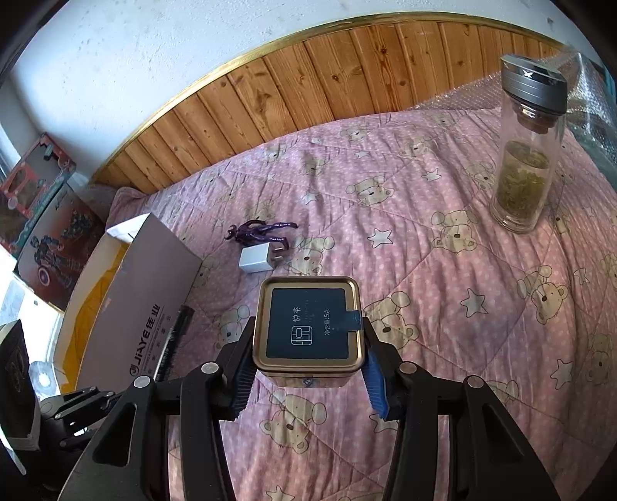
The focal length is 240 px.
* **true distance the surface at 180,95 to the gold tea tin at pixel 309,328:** 622mm.
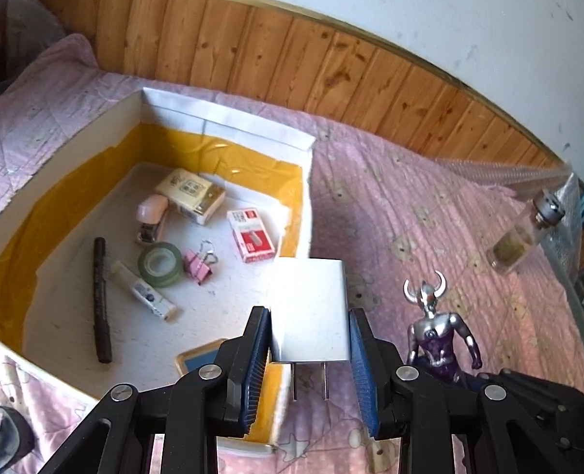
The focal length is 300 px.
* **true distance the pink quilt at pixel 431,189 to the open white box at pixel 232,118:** 477mm.
